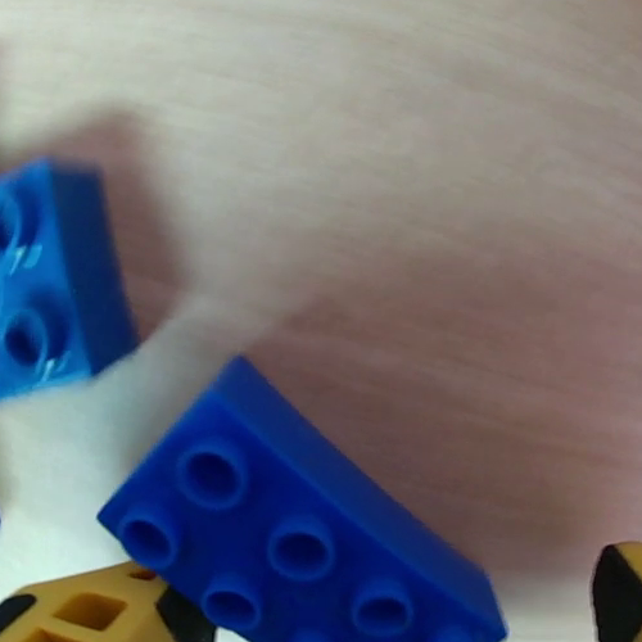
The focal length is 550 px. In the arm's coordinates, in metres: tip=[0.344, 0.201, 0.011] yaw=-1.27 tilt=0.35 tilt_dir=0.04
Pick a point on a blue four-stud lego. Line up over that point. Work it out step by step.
Blue four-stud lego: pixel (19, 272)
Where the gripper would land: (410, 582)
Offset right in the image: about -0.056 m
Offset up in the image: about 0.059 m
Image right, in the arm's axes = (cos(yaw), sin(yaw)) = (cos(-1.27), sin(-1.27)) = (0.296, -0.955)
Image up, in the arm's axes = (-sin(yaw), cos(yaw)) = (0.955, 0.296)
Move = offset right * image right + offset up * image up = -0.056 * (0.296, -0.955) + 0.059 * (0.955, 0.296) = (0.040, 0.071) m
New position = tip + move = (0.344, 0.201) + (0.040, 0.071) = (0.384, 0.272) m
Length of the move = sqrt(0.040^2 + 0.071^2) = 0.081 m
Lined up before the move (within 0.02 m)? 0.081 >= 0.02, so no
